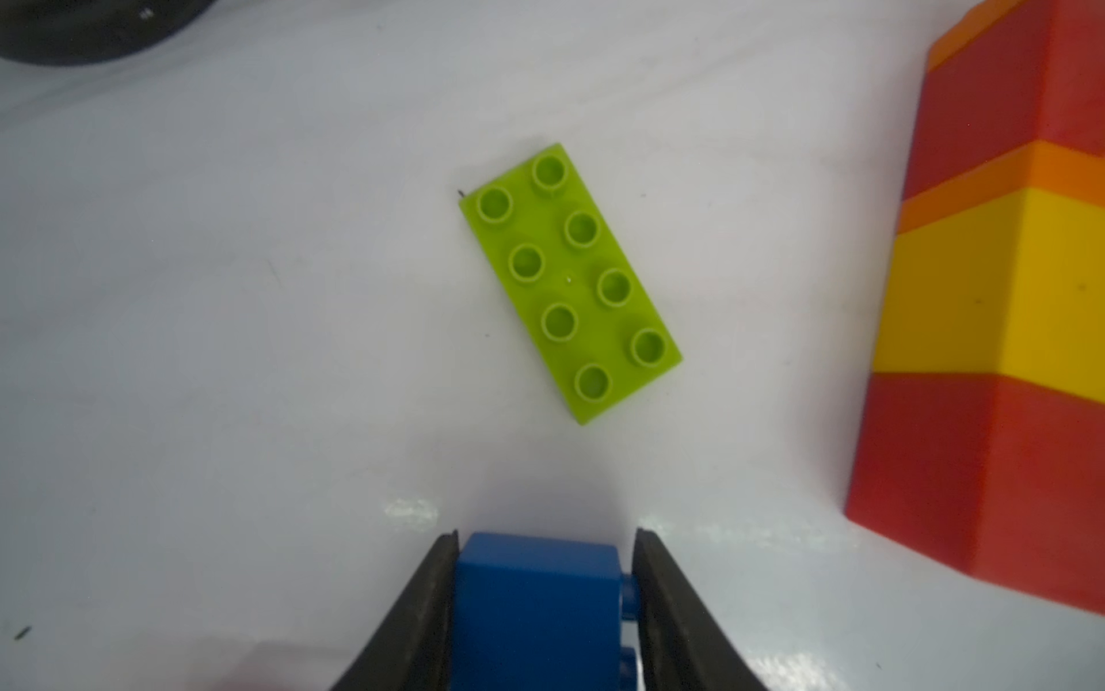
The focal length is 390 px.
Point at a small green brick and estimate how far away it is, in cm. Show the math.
Location: (600, 337)
Opposite edges: (506, 173), (631, 392)
Apparent size = √((631 − 506)² + (392 − 173)²) = 252 px
Physical size ≈ 6.1 cm
Distance from the camera = focal length × physical size / apparent size = 390 × 6.1 / 252 = 9.4 cm
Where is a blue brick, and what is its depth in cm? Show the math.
Location: (538, 591)
Opposite edges: (454, 611), (620, 617)
Apparent size = √((620 − 454)² + (617 − 611)²) = 166 px
Physical size ≈ 3.4 cm
Distance from the camera = focal length × physical size / apparent size = 390 × 3.4 / 166 = 8.0 cm
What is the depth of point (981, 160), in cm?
9.2
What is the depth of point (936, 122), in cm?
10.8
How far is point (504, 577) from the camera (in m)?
0.08
